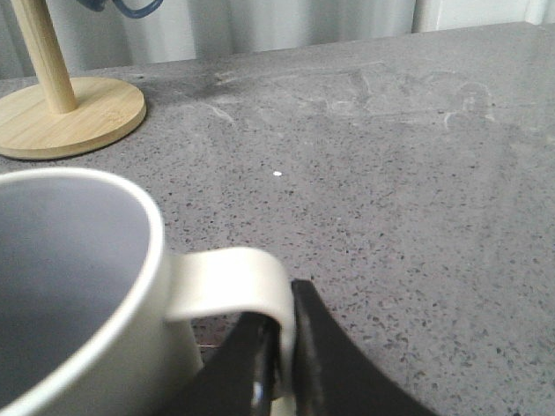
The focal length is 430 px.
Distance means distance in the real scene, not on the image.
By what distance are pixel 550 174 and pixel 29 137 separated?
355 millimetres

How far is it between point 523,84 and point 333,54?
0.187 meters

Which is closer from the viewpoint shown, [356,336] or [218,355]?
[218,355]

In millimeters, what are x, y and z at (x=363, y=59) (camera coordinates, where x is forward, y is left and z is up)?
(453, -90, 155)

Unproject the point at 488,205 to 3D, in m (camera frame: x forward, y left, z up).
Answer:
(0.256, -0.123, 0.001)

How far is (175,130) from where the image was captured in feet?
1.122

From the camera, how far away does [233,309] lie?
9.3 cm

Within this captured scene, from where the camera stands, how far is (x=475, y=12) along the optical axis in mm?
517

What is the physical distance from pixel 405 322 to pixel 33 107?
1.072 feet

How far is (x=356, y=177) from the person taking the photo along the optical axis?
0.928 ft

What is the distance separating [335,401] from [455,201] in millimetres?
220

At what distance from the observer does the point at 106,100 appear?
1.175 ft

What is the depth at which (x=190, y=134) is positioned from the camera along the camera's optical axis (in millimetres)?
334

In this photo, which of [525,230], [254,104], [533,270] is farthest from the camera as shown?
[254,104]

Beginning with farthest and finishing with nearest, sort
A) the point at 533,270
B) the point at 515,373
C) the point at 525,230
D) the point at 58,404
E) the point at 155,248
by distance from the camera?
the point at 525,230 → the point at 533,270 → the point at 515,373 → the point at 155,248 → the point at 58,404

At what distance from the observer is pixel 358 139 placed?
32.1cm

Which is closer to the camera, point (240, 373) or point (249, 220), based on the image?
point (240, 373)

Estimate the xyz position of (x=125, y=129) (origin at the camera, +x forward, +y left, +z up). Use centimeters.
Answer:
(33.1, 11.6, 6.0)

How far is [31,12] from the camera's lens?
299 mm

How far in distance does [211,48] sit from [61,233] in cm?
44.4

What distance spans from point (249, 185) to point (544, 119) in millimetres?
238

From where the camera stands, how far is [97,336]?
0.074m
